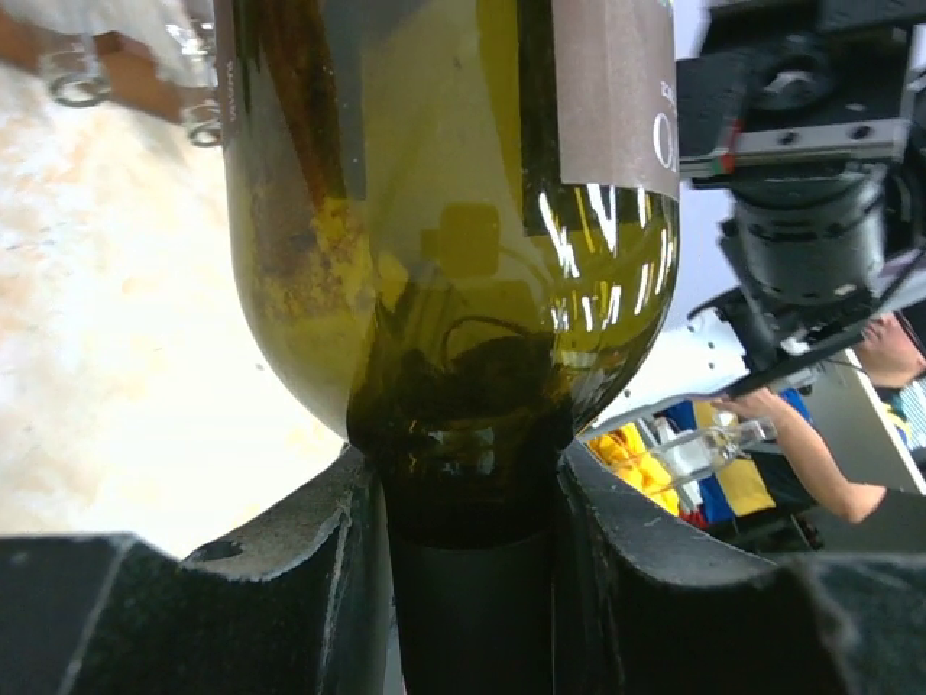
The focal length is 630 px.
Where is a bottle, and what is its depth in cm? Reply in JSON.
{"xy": [450, 141], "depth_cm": 8.4}
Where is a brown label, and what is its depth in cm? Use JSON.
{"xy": [612, 32], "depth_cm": 8.9}
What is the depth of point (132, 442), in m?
0.308
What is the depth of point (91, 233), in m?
0.344
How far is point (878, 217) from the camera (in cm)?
25.4
